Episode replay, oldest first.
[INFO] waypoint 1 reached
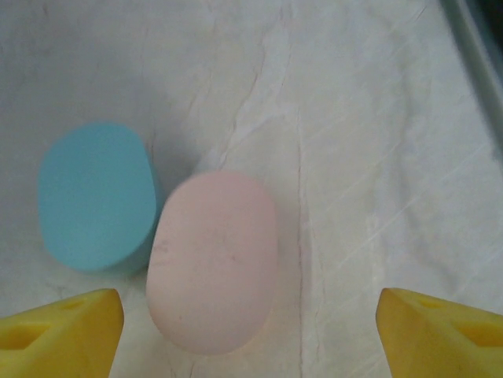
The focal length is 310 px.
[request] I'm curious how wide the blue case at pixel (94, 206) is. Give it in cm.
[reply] 4.3 centimeters.
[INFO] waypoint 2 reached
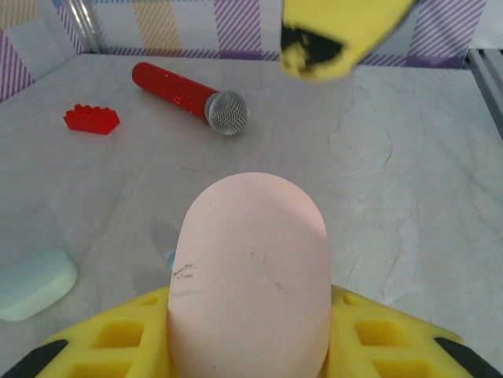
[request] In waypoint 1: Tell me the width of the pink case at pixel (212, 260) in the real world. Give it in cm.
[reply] 4.0 centimeters.
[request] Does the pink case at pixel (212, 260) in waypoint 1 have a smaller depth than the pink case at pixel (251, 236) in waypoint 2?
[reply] No.
